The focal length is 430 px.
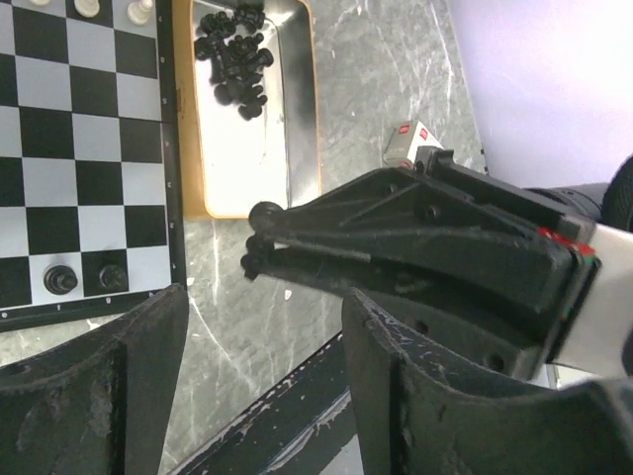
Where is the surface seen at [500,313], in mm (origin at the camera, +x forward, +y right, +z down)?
(178, 74, 31)

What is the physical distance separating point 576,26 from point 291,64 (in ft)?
1.390

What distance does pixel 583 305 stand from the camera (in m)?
0.167

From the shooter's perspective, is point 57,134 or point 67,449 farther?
point 57,134

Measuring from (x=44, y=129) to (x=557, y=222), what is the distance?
0.963 feet

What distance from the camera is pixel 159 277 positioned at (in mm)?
319

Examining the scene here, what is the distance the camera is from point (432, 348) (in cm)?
9.3

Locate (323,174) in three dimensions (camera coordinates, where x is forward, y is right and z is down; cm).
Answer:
(45.8, 0.7, -6.7)

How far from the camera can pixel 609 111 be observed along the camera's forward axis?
1.988 feet

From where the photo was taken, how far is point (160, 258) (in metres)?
0.319

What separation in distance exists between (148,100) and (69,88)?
0.055 metres

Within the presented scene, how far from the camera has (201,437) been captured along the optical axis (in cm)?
35.8

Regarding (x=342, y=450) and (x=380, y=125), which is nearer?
(x=342, y=450)

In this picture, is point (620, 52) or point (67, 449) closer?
point (67, 449)

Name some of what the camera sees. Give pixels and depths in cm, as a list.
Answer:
- tray [248, 167]: 39.0 cm

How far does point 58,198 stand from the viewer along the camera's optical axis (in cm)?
27.1

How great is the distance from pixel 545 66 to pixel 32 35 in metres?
0.638

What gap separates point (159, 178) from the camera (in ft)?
1.047
